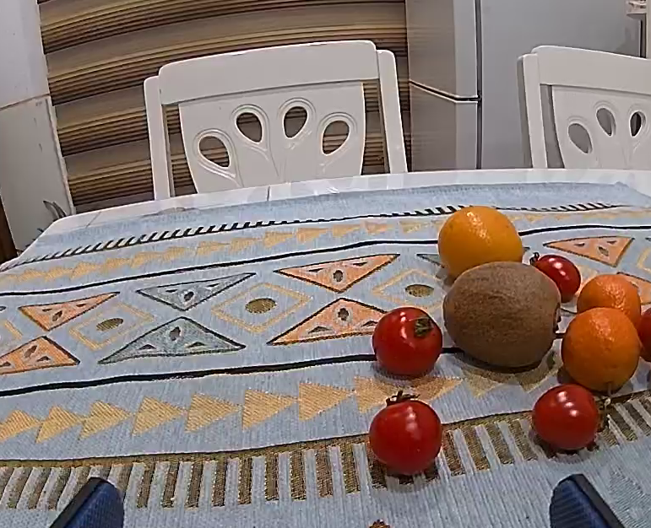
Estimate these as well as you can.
**Point x=320, y=1 is how far from the camera?**
164.3 centimeters

**Given point x=84, y=367 and point x=11, y=277, return the one closer to the camera.**
point x=84, y=367

**What's the depth to point x=424, y=514?**
17.3 centimeters

**Can you measure point x=320, y=1 to point x=84, y=367?**
168.1 centimeters

